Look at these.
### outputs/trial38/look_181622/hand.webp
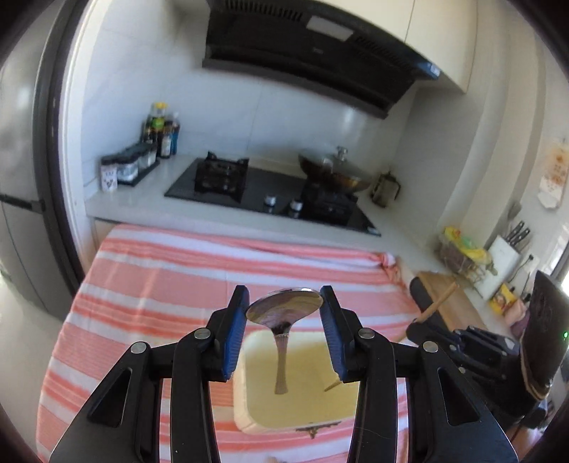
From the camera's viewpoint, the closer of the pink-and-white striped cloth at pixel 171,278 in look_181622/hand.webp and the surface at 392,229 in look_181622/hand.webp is the pink-and-white striped cloth at pixel 171,278 in look_181622/hand.webp.
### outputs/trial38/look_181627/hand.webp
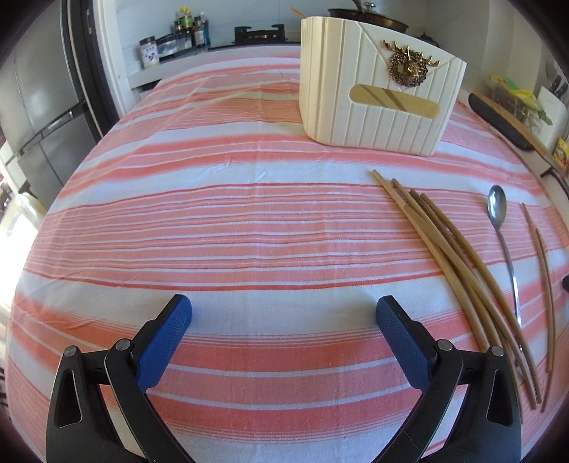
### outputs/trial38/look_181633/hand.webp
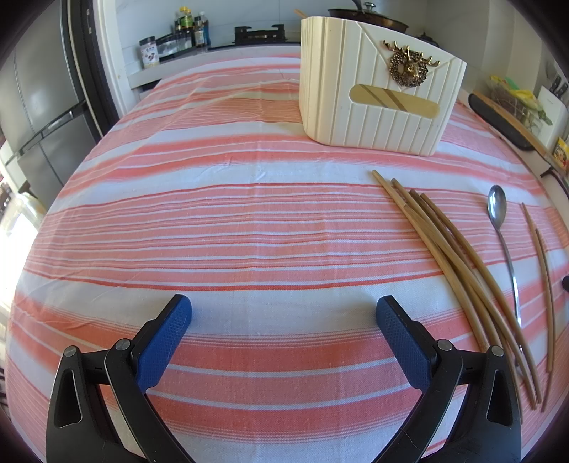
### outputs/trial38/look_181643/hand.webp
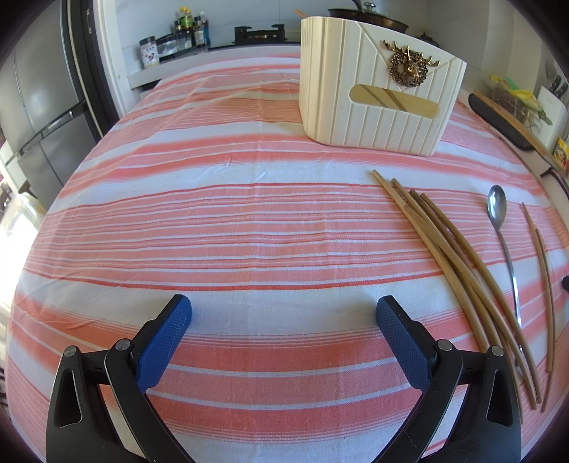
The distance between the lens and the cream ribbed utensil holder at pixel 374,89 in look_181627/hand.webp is 14 cm.
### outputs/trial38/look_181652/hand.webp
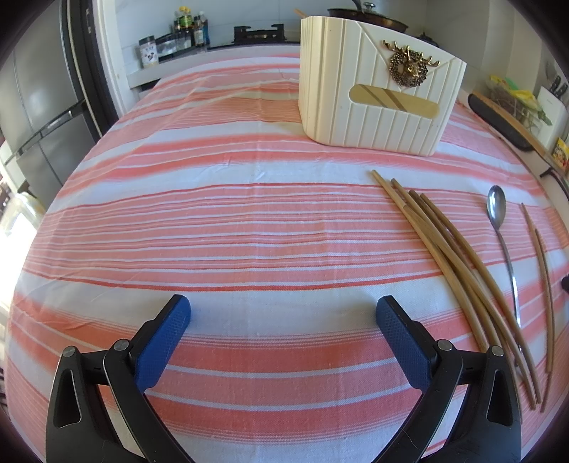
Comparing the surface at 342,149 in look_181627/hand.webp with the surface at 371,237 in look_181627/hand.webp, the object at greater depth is the surface at 342,149 in look_181627/hand.webp.
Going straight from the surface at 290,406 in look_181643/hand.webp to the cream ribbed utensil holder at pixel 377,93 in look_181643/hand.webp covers 22 cm.
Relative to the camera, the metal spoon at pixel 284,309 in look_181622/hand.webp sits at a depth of 12 cm.
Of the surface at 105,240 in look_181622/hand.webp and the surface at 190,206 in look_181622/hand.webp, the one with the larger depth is the surface at 190,206 in look_181622/hand.webp.
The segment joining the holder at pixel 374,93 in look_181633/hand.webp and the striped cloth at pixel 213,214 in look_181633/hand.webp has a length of 16 cm.
